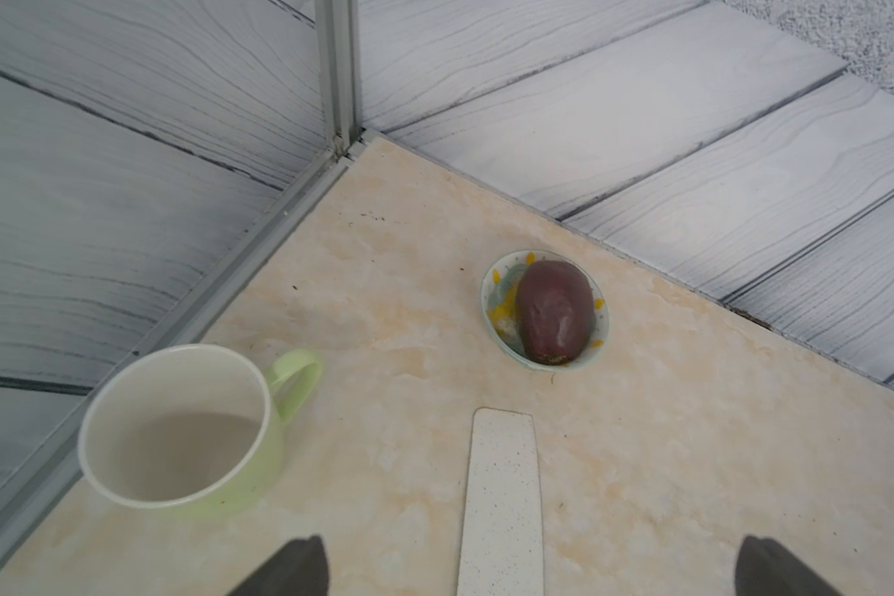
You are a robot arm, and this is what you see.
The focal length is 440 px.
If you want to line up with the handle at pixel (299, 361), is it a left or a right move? Left
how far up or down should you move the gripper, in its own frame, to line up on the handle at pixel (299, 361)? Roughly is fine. Down 7 cm
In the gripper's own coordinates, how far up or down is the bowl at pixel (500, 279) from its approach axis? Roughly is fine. Down 9 cm
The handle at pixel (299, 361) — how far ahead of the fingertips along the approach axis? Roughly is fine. 16 cm
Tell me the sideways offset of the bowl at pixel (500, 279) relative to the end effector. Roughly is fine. Left 1 cm
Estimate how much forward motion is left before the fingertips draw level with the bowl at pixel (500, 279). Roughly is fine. 31 cm
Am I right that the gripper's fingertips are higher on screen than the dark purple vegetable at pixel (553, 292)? Nope
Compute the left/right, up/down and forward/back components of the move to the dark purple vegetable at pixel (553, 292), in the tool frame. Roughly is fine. Right 3 cm, down 8 cm, forward 27 cm
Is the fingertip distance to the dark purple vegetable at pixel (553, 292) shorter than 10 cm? Nope
